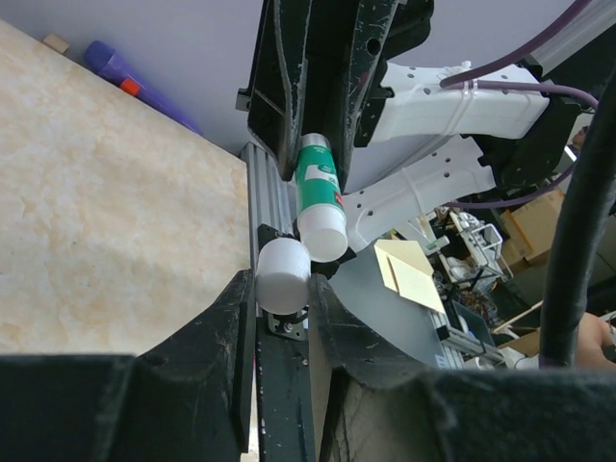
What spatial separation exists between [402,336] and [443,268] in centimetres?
257.9

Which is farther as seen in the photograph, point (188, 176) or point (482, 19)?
point (482, 19)

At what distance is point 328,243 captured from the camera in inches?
6.26

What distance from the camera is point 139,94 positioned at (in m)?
0.67

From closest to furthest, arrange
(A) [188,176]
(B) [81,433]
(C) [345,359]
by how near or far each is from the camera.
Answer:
1. (B) [81,433]
2. (C) [345,359]
3. (A) [188,176]

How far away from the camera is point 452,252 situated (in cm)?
332.6

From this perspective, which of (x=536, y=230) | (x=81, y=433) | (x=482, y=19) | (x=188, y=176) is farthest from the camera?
(x=536, y=230)

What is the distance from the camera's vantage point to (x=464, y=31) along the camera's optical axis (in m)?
0.72

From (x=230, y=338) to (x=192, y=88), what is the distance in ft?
2.40

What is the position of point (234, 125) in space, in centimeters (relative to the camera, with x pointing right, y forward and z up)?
(-14.5, 80.5, 20.6)

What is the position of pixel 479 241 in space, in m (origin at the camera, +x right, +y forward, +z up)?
(1.273, 3.182, -0.076)

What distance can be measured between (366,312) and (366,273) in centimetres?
10.7

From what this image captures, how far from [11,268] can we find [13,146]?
0.16m

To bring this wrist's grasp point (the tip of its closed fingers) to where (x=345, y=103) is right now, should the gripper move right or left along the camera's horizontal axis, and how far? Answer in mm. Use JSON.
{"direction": "right", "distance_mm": 28}

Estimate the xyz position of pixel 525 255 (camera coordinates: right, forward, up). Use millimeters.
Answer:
(2101, 4171, -239)

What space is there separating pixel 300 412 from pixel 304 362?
73 mm

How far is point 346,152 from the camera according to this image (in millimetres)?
199

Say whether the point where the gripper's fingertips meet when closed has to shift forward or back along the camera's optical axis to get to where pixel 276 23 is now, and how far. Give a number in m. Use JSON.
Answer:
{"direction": "forward", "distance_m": 0.063}

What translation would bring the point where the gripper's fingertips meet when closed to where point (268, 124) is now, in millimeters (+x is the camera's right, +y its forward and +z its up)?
(-12, 79, 78)

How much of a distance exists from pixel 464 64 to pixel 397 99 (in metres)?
0.12

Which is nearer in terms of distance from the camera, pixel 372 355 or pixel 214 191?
pixel 372 355

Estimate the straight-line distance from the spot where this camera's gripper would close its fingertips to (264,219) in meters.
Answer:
0.57

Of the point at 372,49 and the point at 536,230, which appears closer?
the point at 372,49

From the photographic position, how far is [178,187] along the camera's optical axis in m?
0.61

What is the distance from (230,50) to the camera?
697 mm

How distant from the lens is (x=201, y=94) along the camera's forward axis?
0.75 m

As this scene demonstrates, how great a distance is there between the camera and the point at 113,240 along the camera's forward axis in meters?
0.48
